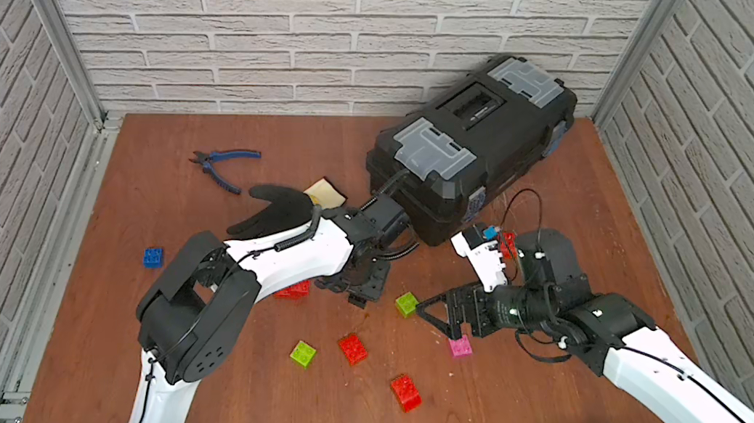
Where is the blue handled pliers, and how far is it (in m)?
(207, 161), 1.125 m
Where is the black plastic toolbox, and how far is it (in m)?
(498, 116), 0.998 m
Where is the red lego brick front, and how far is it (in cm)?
(407, 392), 83.2 cm
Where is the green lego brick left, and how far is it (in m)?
(302, 353), 0.868 m
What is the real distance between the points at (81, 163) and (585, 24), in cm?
113.2
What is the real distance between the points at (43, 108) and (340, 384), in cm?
77.2
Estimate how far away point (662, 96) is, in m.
1.05
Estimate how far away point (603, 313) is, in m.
0.58
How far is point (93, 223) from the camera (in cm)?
104.9
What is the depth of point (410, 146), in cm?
93.9
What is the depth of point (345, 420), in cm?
82.1
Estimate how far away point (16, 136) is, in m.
0.94
